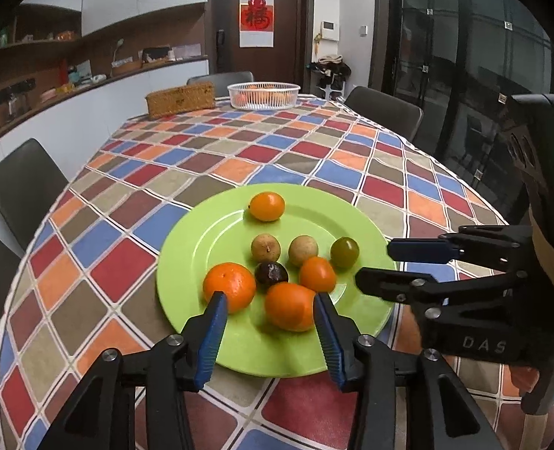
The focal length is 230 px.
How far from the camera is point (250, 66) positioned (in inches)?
72.91

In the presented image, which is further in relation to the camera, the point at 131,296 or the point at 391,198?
the point at 391,198

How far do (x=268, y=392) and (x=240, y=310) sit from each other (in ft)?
0.22

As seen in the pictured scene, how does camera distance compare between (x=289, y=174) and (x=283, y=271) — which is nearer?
(x=283, y=271)

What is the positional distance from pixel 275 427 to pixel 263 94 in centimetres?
80.3

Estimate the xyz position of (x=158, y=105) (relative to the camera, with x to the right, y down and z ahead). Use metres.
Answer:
(-0.412, -0.432, 0.657)

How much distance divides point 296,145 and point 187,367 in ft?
1.44

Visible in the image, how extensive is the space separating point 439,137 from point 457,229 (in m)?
1.30

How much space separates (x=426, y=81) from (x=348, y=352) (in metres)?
1.81

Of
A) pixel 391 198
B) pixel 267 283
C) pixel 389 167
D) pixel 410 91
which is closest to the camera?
pixel 267 283

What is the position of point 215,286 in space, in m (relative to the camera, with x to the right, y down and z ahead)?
(-0.043, 0.043, 0.152)

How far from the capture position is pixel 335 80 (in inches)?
68.13

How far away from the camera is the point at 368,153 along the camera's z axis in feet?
1.45

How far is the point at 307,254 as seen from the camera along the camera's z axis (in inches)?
7.63

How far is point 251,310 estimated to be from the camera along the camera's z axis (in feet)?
0.56

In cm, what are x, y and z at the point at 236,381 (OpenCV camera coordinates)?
(-2.8, 10.9, 13.2)

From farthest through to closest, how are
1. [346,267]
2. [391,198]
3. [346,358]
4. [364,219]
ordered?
[391,198]
[364,219]
[346,267]
[346,358]

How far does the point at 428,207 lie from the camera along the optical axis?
305 mm

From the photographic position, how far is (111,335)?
5.69 inches

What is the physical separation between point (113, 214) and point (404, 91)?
193.8 centimetres

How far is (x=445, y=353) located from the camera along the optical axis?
0.206 feet

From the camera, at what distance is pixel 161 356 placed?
6.4 centimetres

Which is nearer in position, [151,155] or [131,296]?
[131,296]
